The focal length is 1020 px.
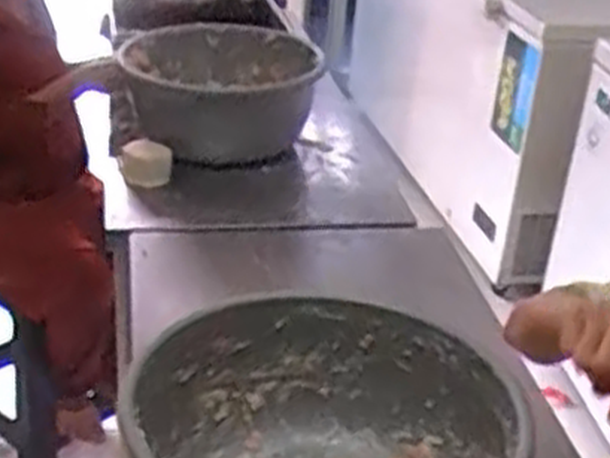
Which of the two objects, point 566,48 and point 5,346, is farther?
point 566,48

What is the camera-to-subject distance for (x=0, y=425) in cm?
232.9

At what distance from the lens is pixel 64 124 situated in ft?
7.485

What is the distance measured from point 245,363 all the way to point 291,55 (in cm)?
100.6

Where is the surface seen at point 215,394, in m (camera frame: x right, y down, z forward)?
(-0.097, 0.179, 1.096)

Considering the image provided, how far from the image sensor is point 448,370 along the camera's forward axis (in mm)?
1114

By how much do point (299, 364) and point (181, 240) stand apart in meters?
0.506

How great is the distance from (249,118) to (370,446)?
0.757 meters

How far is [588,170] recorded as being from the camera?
272.1 centimetres

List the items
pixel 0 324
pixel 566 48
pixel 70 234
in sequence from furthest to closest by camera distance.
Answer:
1. pixel 566 48
2. pixel 0 324
3. pixel 70 234

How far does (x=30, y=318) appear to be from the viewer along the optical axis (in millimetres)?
2131

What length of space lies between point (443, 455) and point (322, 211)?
79.6 cm

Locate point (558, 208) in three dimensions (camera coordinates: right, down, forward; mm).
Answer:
(705, -58, 2879)

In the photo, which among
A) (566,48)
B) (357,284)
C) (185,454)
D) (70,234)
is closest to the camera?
(185,454)

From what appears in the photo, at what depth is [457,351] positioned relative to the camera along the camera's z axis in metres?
1.108

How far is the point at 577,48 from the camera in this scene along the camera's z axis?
2.687 m

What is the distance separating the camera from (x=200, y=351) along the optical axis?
1.081m

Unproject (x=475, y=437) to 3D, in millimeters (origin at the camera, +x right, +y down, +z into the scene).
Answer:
(182, 224, 1103)

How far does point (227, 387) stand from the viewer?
43.56 inches

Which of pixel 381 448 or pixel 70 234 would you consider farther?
pixel 70 234

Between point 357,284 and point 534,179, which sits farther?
point 534,179

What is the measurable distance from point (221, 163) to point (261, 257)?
7.55 inches

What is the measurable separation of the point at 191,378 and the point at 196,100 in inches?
28.93
